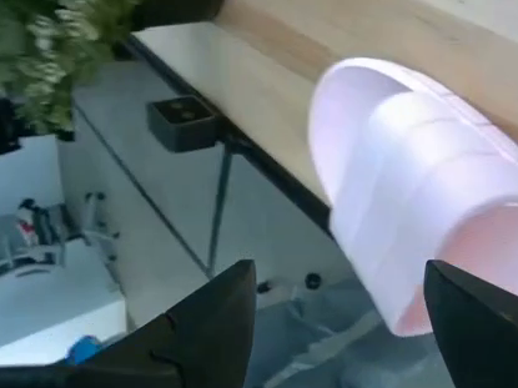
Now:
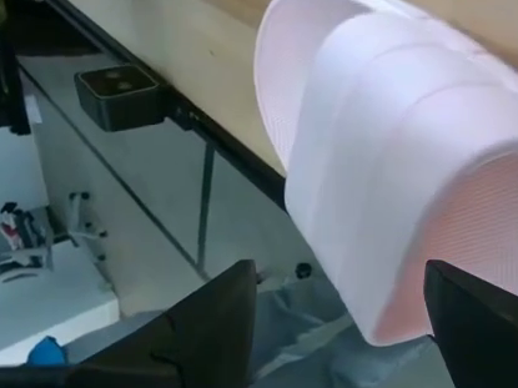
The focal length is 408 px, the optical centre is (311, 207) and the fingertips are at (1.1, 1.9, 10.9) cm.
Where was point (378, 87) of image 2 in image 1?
[411, 152]
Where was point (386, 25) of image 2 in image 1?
[420, 103]
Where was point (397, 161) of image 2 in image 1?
[421, 206]
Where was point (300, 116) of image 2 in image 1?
[348, 165]
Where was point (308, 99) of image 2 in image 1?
[356, 154]
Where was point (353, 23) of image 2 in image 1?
[396, 99]
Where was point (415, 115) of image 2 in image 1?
[435, 175]
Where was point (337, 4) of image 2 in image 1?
[385, 80]
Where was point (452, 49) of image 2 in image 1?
[465, 124]
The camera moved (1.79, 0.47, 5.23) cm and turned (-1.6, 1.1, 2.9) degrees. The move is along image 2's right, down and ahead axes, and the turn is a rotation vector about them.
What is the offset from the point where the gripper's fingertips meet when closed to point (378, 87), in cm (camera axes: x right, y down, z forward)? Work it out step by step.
Match in image 1: (411, 152)
Lens distortion: small
Without the rotation = (411, 152) rotated by (1.6, -1.1, -2.9) degrees = (400, 136)
Parallax in y = 136 - 87 = 49 px
Pixels from centre = 136 - 207 = -71 px
Depth = (focal length · move down - pixels from centre · move ahead) / parallax = (408 · 0.47 - (-71) · 5.23) / 49 = (191.76 - (-371.33)) / 49 = 563.09 / 49 = 11.5 cm
Right of the camera = (x - centre x) · depth / focal length = (378 - 311) · 11.5 / 408 = 1.9 cm
Down from the camera = (y - centre y) · depth / focal length = (87 - 207) · 11.5 / 408 = -3.4 cm
From the fingertips = (right, down, depth) - fingertips = (1.9, -3.4, 11.5) - (1.1, 1.9, 10.9) = (0.8, -5.3, 0.6) cm
Would the fingertips close on that exact spot? no
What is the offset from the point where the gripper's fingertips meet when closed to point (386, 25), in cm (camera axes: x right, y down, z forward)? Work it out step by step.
Match in image 1: (420, 103)
Lens distortion: small
Without the rotation = (420, 103) rotated by (1.6, -1.1, -2.9) degrees = (407, 86)
Parallax in y = 86 - 25 = 61 px
Pixels from centre = 86 - 207 = -121 px
Depth = (focal length · move down - pixels from centre · move ahead) / parallax = (408 · 0.47 - (-121) · 5.23) / 61 = (191.76 - (-632.83)) / 61 = 824.59 / 61 = 13.5 cm
Right of the camera = (x - centre x) · depth / focal length = (386 - 311) · 13.5 / 408 = 2.5 cm
Down from the camera = (y - centre y) · depth / focal length = (25 - 207) · 13.5 / 408 = -6.0 cm
From the fingertips = (right, down, depth) - fingertips = (2.5, -6.0, 13.5) - (1.1, 1.9, 10.9) = (1.4, -7.9, 2.6) cm
Would the fingertips close on that exact spot? no
